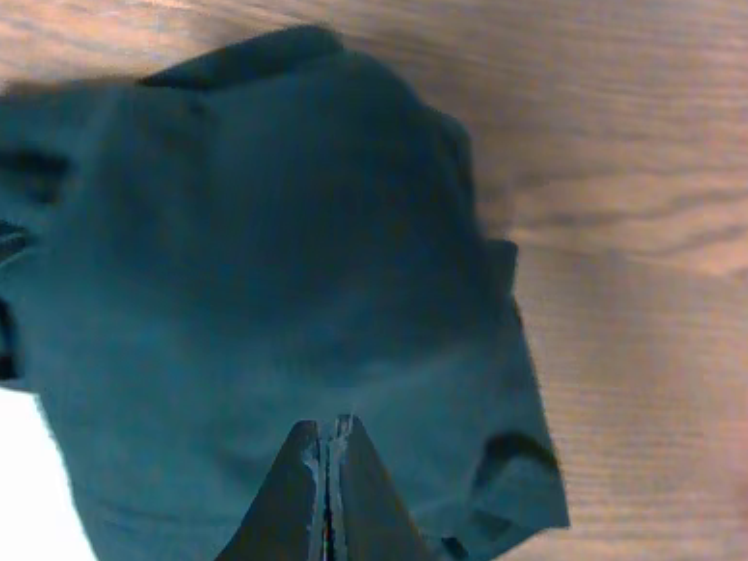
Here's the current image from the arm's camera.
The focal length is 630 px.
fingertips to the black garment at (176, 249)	13 cm
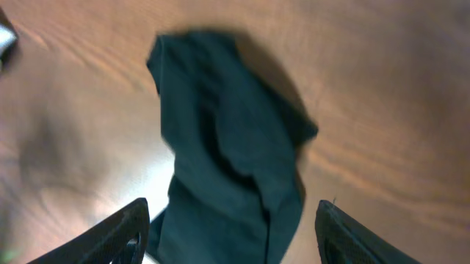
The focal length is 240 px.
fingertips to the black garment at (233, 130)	21 cm
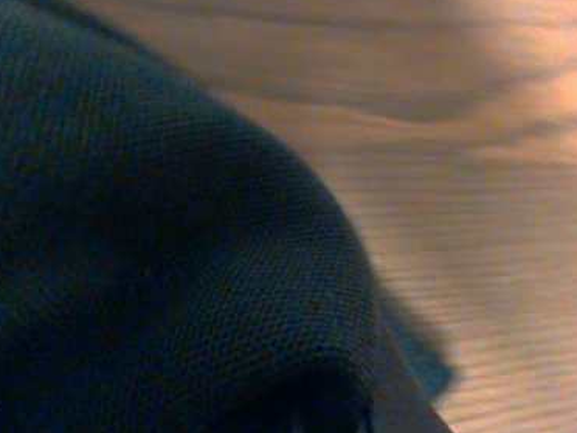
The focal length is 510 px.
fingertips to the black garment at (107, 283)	4 cm
